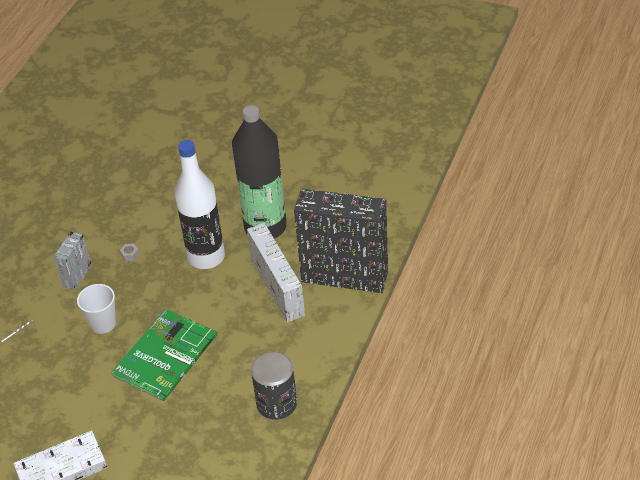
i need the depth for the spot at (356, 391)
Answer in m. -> around 3.44 m
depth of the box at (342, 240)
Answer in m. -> around 2.40 m
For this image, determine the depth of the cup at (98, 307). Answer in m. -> around 2.48 m
